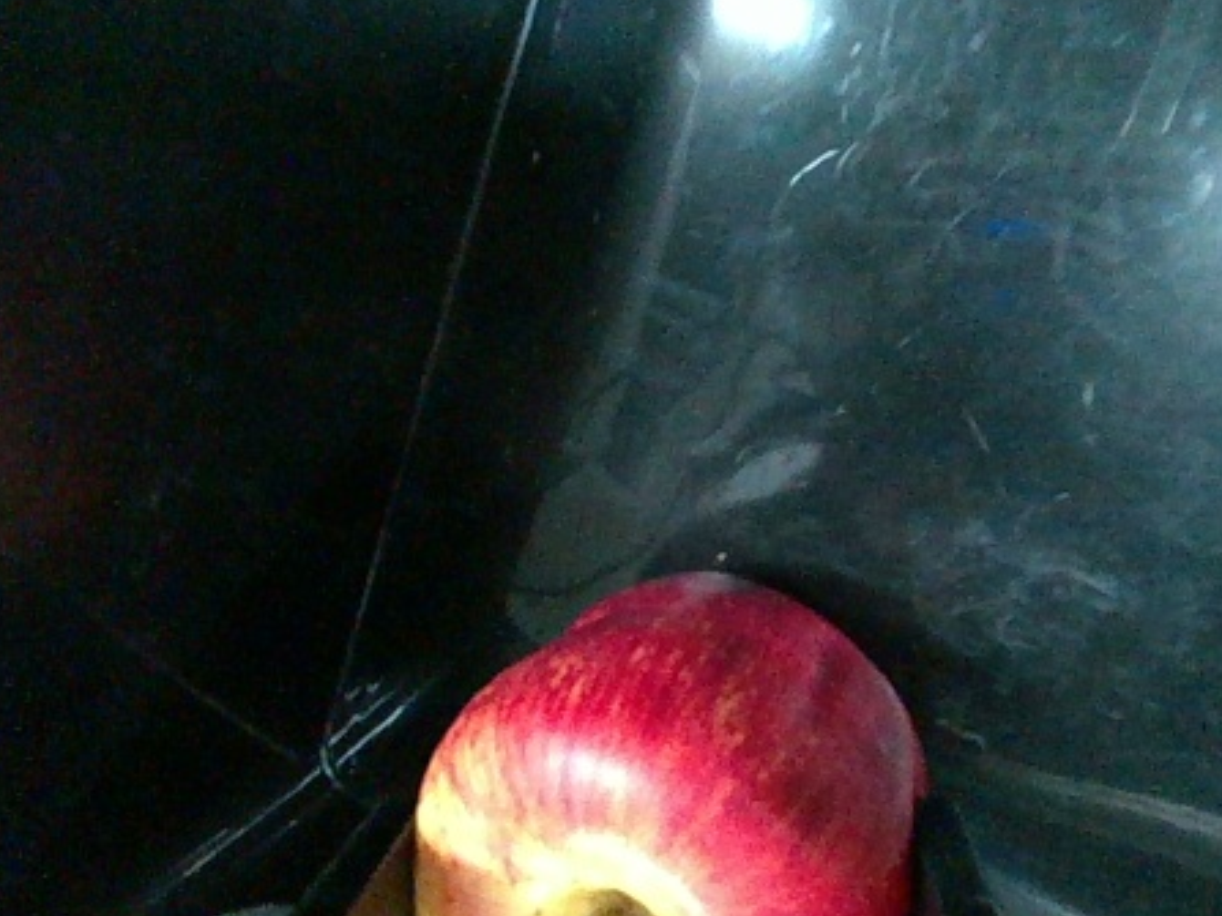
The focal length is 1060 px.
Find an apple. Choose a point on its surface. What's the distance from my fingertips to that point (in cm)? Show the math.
Where the fingertips would meet: pixel (666, 877), depth ~ 16.4 cm
Apple: pixel (662, 876), depth ~ 12.3 cm
Ahead = object depth - fingertip depth = 12.3 - 16.4 = -4.1 cm
Right of the fingertips ~ 0.2 cm
Down from the fingertips ~ -1.6 cm
Distance = sqrt(ahead**2 + right**2 + down**2) = sqrt((-4.1)**2 + 0.2**2 + (-1.6)**2) = 4.4 cm
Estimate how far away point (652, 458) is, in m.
0.18
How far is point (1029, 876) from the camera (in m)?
0.18
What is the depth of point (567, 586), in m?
0.20
